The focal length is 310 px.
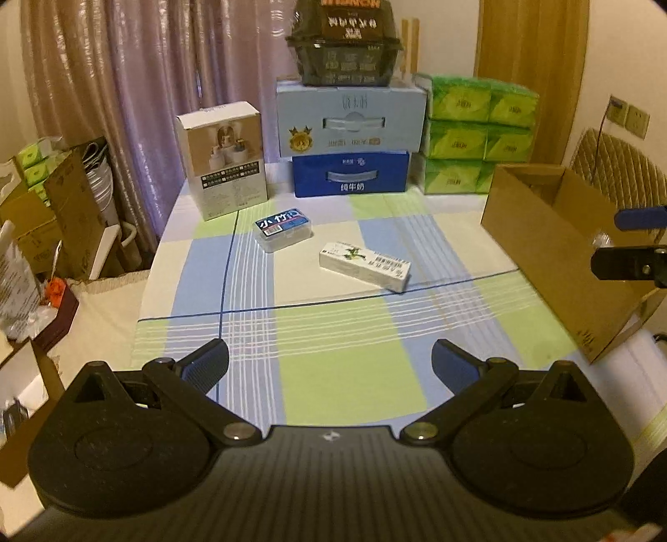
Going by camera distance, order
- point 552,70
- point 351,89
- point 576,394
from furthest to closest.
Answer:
point 552,70, point 351,89, point 576,394

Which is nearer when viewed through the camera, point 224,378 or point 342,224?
point 224,378

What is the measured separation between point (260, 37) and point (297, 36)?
1.049m

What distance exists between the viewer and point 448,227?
0.545m

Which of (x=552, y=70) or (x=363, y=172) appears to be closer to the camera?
(x=363, y=172)

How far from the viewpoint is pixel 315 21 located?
39.3 centimetres

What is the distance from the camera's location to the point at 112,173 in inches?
49.39

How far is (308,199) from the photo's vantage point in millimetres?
606

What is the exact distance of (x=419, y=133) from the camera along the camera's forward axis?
54.8cm

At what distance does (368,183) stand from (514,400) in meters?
0.568

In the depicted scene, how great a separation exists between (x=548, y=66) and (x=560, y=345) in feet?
2.887

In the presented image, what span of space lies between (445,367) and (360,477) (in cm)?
8.4

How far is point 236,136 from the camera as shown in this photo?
0.483 meters

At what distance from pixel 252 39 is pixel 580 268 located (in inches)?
60.02

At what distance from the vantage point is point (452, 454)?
0.169ft

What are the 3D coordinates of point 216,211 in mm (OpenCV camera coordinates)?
(-214, -103, 552)

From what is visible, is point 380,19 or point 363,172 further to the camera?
point 363,172

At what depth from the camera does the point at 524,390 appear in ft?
0.258

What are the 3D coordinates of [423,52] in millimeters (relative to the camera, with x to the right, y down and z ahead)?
(320, -741, 860)

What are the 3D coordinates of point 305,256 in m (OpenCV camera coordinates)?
(-0.039, -0.015, 0.483)

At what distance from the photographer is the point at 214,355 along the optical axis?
0.119m

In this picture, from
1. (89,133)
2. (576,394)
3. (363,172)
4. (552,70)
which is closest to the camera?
(576,394)

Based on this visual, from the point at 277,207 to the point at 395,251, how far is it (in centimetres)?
24.3
